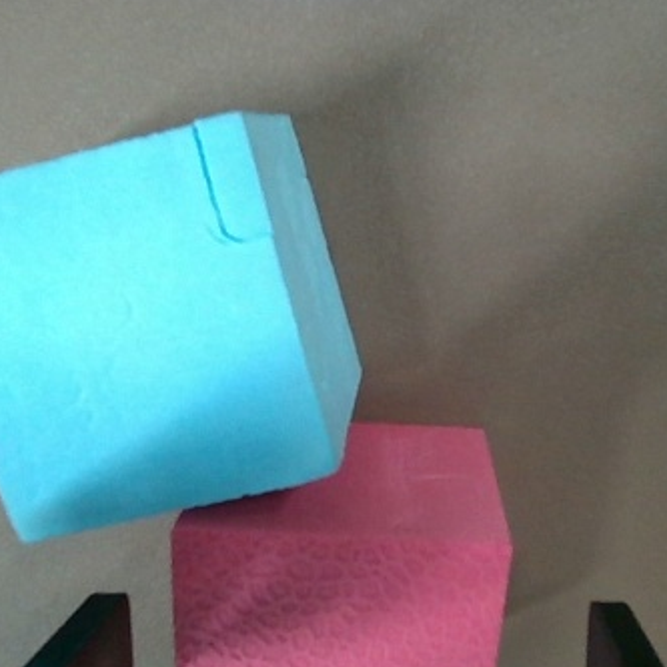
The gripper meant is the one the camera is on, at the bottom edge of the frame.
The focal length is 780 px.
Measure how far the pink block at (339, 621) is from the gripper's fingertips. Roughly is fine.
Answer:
Around 3 cm, I'd say.
